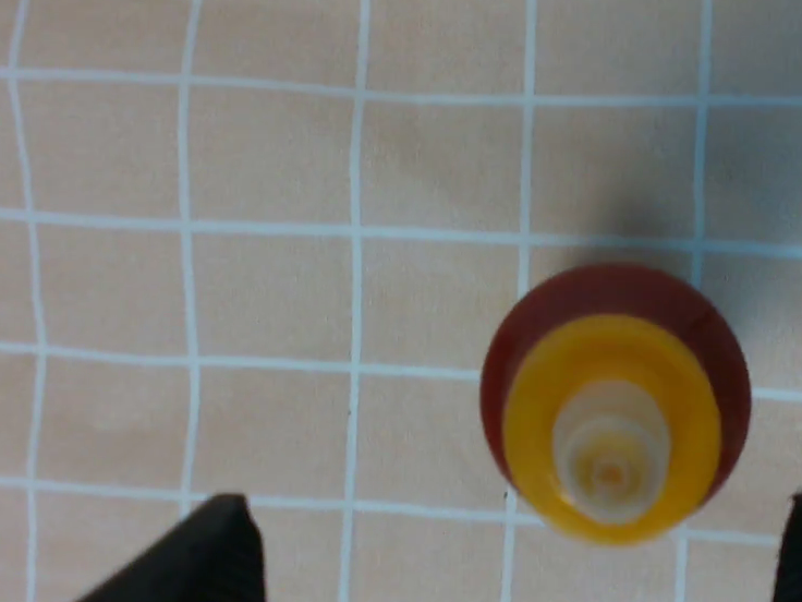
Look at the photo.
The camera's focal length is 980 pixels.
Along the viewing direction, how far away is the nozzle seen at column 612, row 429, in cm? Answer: 13.1
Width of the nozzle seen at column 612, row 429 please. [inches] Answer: 0.6
